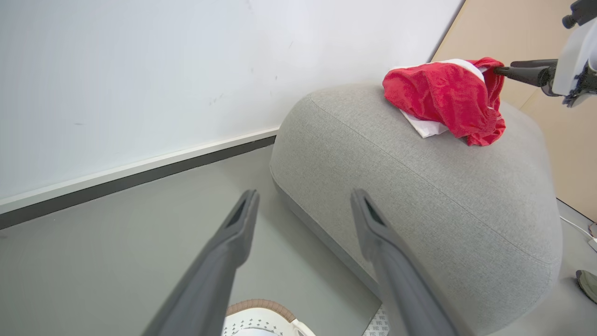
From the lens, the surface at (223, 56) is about 533 mm away.
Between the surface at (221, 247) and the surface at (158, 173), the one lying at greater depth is the surface at (158, 173).
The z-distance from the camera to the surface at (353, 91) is 496 mm.
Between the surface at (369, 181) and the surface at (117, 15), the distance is 508 mm.
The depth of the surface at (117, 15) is 358 mm.
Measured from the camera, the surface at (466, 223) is 333 mm away.
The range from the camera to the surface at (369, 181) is 398 mm.
